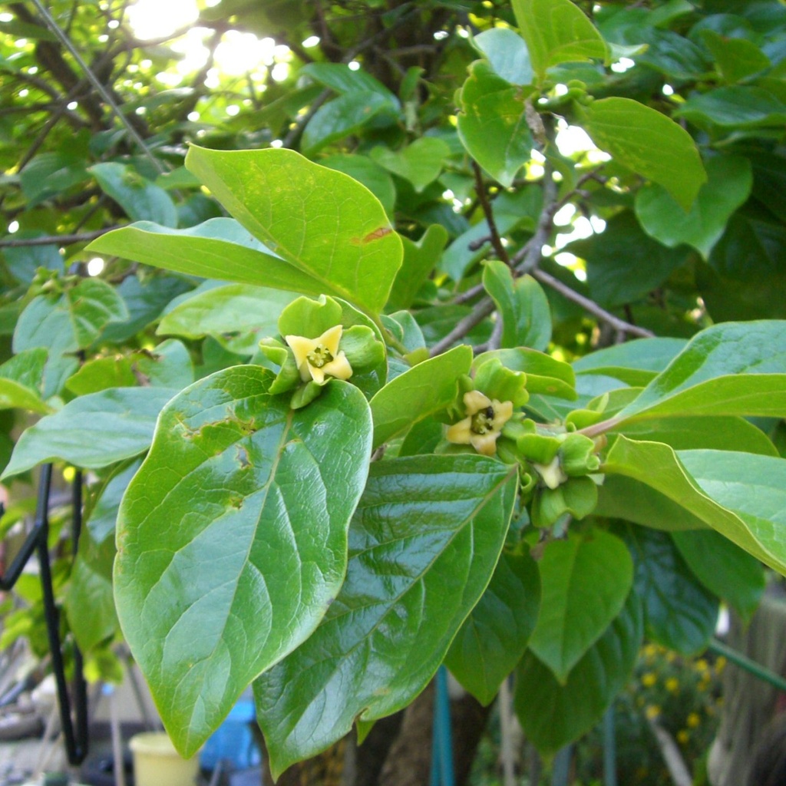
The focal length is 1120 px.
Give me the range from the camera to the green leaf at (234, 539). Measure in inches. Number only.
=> 14.1
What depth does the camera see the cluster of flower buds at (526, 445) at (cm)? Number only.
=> 39.8
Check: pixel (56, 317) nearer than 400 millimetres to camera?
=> No
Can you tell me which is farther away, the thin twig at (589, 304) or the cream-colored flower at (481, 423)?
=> thin twig
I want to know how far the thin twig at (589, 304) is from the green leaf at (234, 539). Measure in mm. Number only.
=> 300
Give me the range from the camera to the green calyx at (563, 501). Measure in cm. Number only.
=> 39.5
